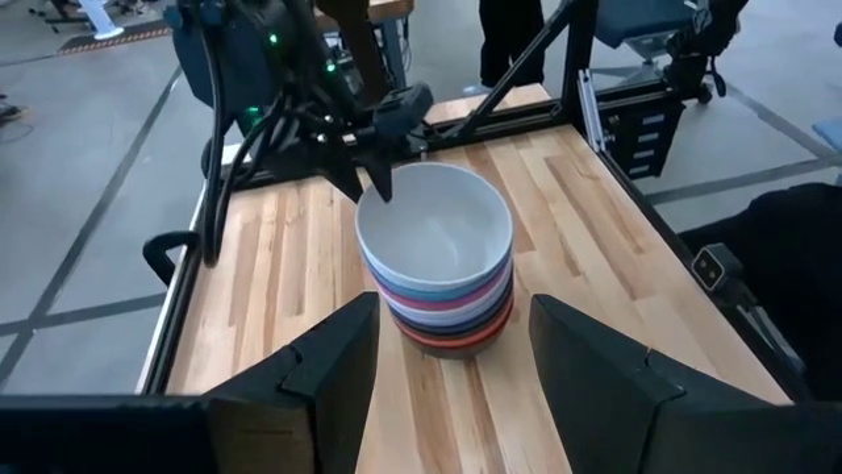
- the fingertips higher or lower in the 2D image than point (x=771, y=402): higher
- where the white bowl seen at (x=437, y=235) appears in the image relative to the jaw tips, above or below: above
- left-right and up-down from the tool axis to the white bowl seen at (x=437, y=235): right: 0.3 cm, down: 9.7 cm
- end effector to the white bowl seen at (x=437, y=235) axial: 34.1 cm
